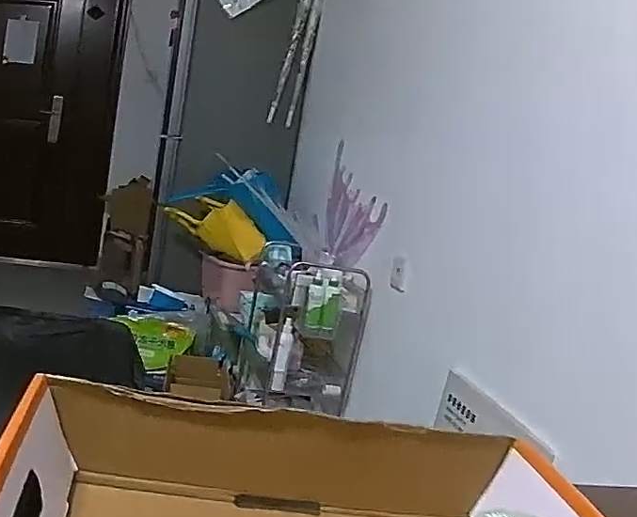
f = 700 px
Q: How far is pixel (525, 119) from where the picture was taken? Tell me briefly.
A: Pixel (525, 119) has a depth from the camera of 4.6 feet.
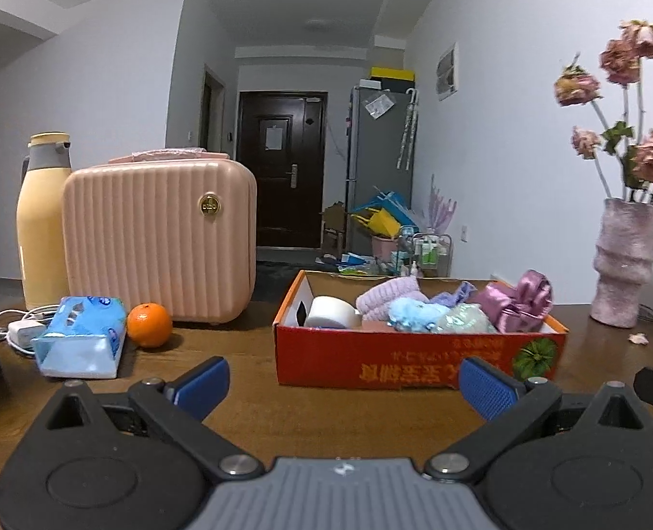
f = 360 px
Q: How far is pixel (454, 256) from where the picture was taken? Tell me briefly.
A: Pixel (454, 256) has a depth from the camera of 6.6 feet.
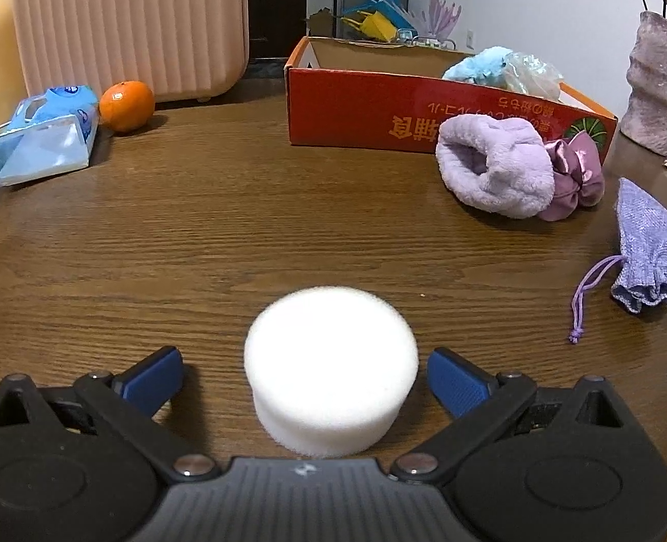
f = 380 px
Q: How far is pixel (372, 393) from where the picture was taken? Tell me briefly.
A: Pixel (372, 393) has a depth from the camera of 0.4 feet.
